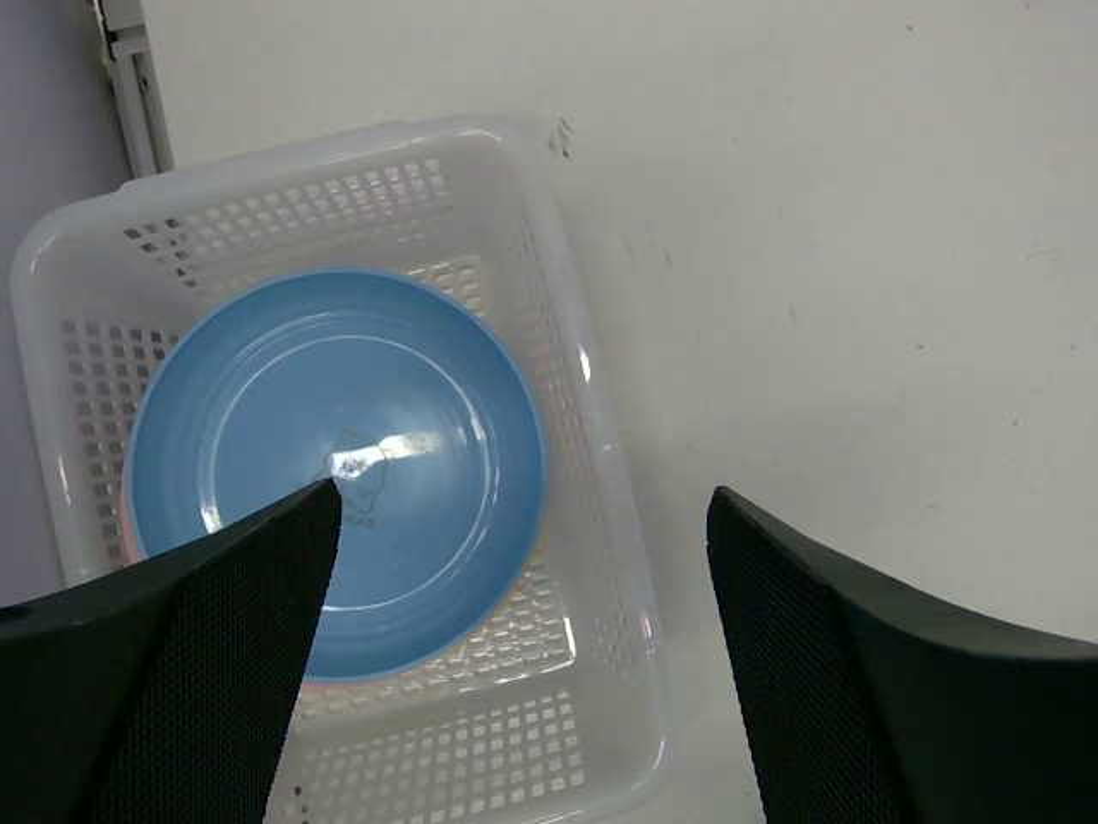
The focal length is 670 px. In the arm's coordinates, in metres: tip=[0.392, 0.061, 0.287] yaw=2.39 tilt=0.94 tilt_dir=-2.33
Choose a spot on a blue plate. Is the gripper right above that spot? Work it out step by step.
Blue plate: at (361, 378)
Spot straight below the gripper: (535, 475)
Offset right in the image ≈ -0.090 m
Offset up in the image ≈ 0.048 m
Image right, in the arm's axes = (cos(yaw), sin(yaw)) = (cos(2.39), sin(2.39)) = (-0.731, 0.683)
Image up, in the arm's axes = (-sin(yaw), cos(yaw)) = (-0.683, -0.731)
Move = offset right × image right + offset up × image up = -0.090 × (-0.731, 0.683) + 0.048 × (-0.683, -0.731) = (0.033, -0.097) m
New position = tip + move = (0.392, 0.061) + (0.033, -0.097) = (0.425, -0.036) m
Length of the move = √(0.033² + (-0.097)²) = 0.102 m
Lined up (within 0.02 m)? 0.102 ≥ 0.02, so no
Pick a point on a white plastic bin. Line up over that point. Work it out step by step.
White plastic bin: at (536, 721)
Spot straight below the gripper: (535, 475)
Offset right in the image ≈ 0.001 m
Offset up in the image ≈ -0.143 m
Image right, in the arm's axes = (cos(yaw), sin(yaw)) = (cos(2.39), sin(2.39)) = (-0.731, 0.683)
Image up, in the arm's axes = (-sin(yaw), cos(yaw)) = (-0.683, -0.731)
Move = offset right × image right + offset up × image up = 0.001 × (-0.731, 0.683) + (-0.143) × (-0.683, -0.731) = (0.097, 0.105) m
New position = tip + move = (0.392, 0.061) + (0.097, 0.105) = (0.489, 0.166) m
Length of the move = √(0.097² + 0.105²) = 0.143 m
Already lined up (within 0.02 m)? 0.143 ≥ 0.02, so no
